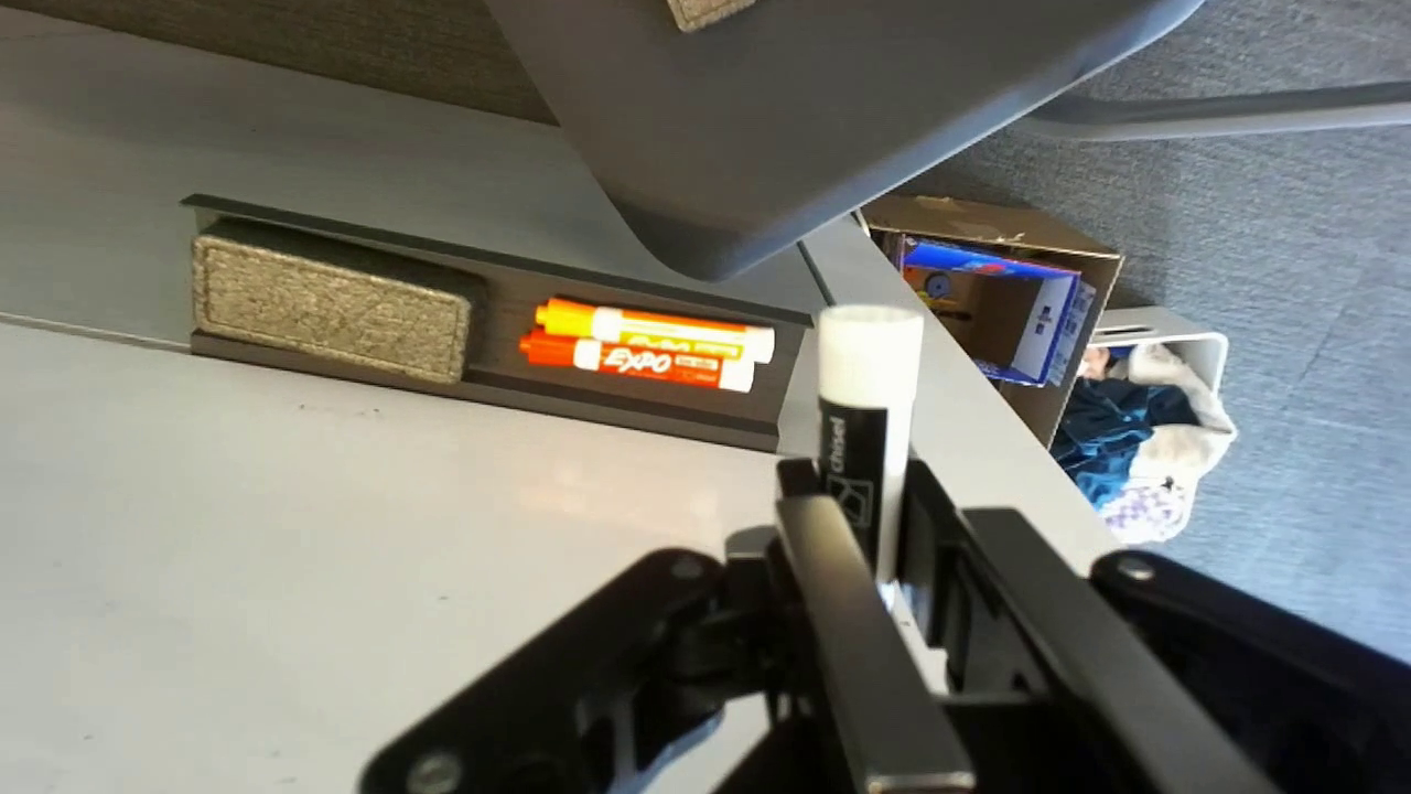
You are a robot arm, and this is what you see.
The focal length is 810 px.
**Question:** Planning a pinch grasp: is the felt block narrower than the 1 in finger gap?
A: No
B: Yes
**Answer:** A

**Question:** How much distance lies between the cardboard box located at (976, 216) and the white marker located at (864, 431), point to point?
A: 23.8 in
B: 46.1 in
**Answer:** B

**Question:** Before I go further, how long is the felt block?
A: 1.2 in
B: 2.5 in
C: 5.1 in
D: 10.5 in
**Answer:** C

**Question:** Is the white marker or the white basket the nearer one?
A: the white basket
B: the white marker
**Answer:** B

